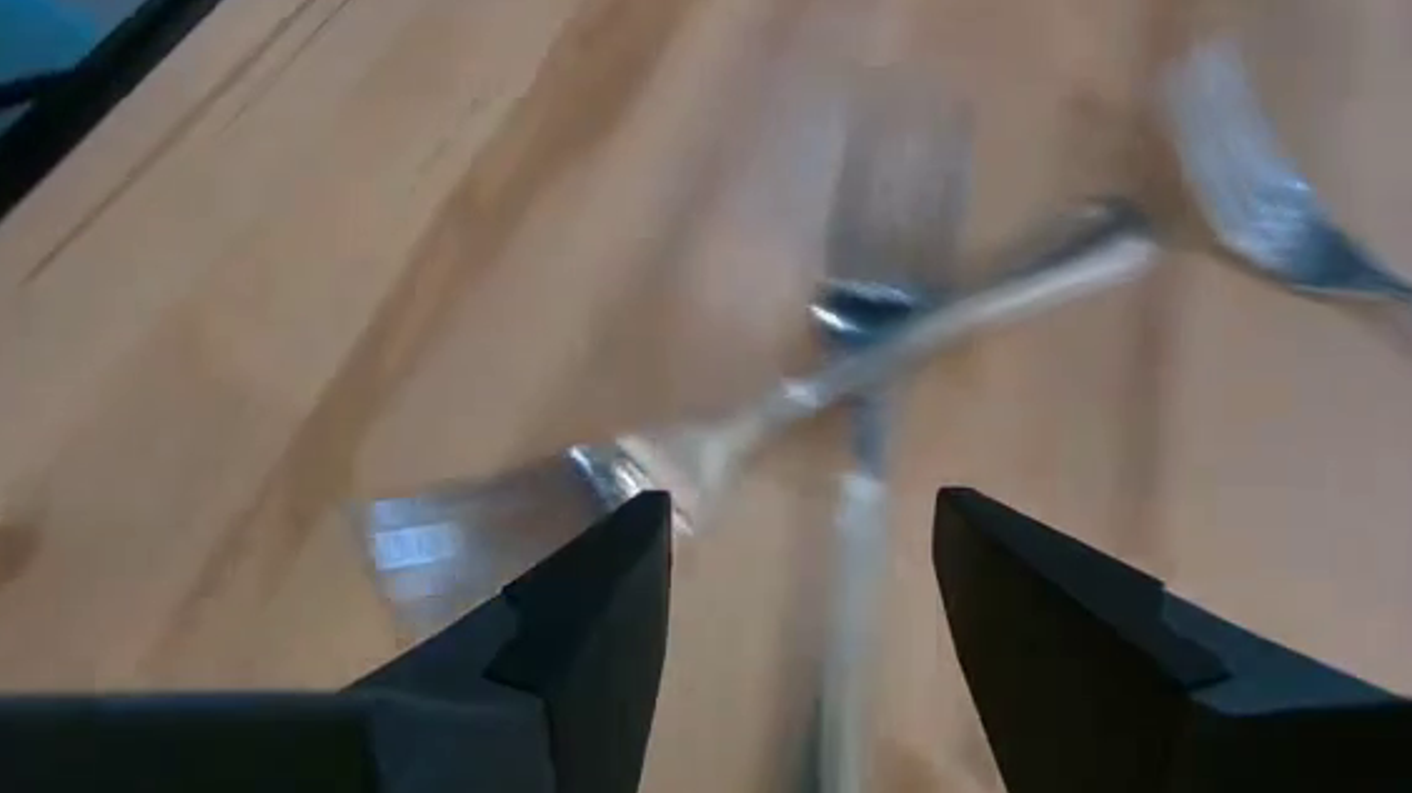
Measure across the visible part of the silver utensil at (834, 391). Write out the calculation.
True size ≈ 18.9 cm
Opposite edges: (382, 581), (1155, 257)
Size in pixels = √((1155 - 382)² + (581 - 257)²) = 838 px
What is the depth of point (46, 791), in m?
0.034
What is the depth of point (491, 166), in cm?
20.6
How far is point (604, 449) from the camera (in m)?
0.171
